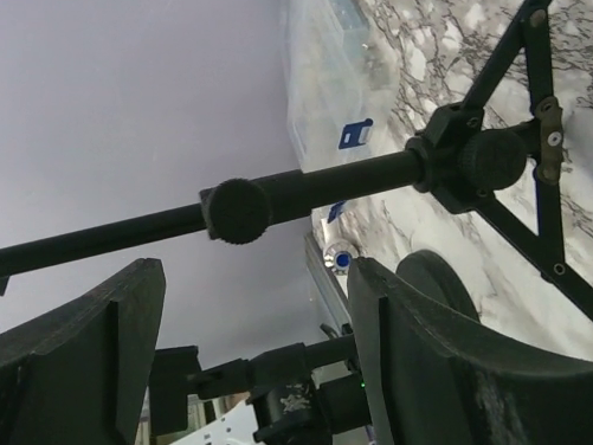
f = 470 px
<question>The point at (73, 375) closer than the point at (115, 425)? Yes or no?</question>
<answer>yes</answer>
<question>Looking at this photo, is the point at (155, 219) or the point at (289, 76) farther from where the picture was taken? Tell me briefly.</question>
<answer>It's the point at (289, 76).</answer>
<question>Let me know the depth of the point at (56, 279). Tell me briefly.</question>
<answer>The depth is 28.2 in.</answer>
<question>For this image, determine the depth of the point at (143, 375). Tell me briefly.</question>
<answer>The depth is 4.7 in.</answer>
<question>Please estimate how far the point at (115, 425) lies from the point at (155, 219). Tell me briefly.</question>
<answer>Close to 3.2 in.</answer>
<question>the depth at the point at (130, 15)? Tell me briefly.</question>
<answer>Its depth is about 21.4 in.</answer>
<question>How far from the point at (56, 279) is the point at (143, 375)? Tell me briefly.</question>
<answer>~27.1 in</answer>
